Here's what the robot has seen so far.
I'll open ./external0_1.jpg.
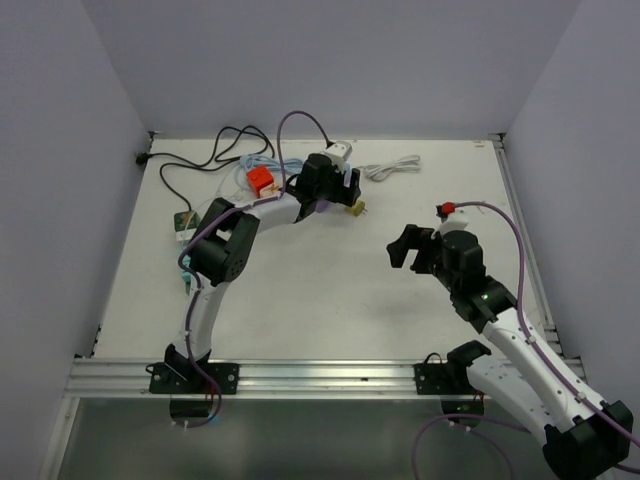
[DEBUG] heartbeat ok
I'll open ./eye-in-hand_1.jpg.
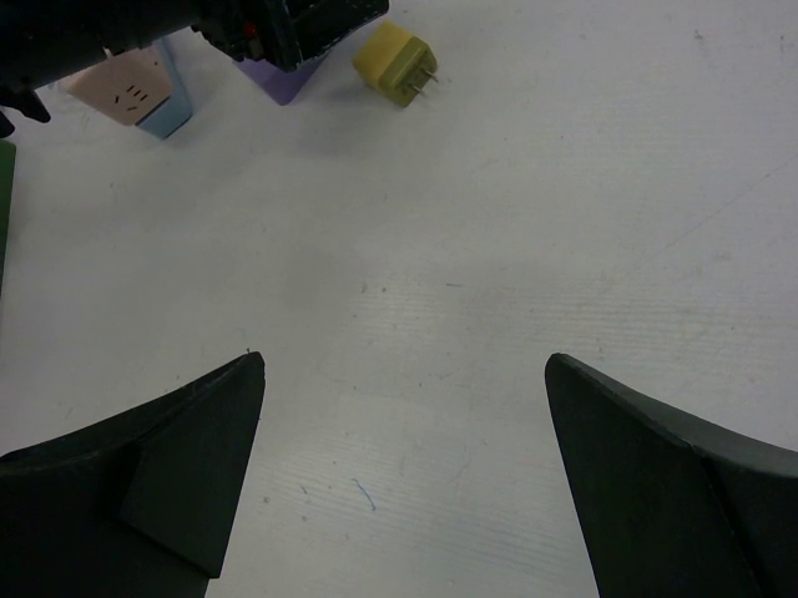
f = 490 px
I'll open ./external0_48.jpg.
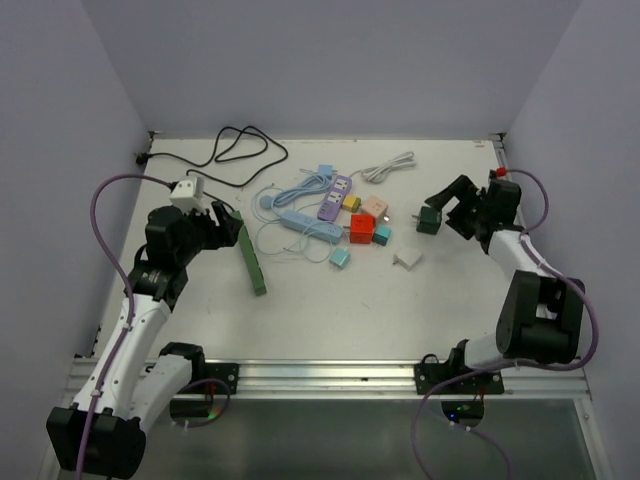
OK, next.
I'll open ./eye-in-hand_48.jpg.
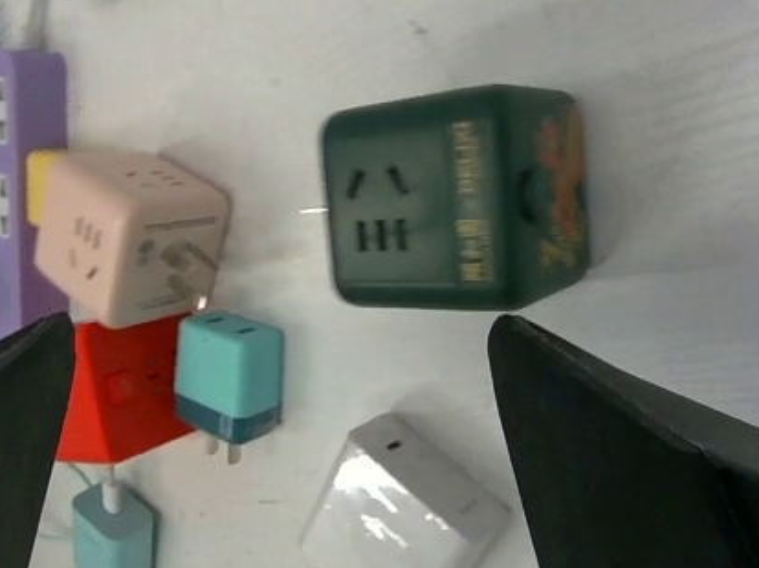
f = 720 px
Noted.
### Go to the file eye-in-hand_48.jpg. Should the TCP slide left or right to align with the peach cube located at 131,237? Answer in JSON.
{"result": "left"}

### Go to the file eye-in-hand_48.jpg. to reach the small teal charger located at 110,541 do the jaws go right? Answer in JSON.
{"result": false}

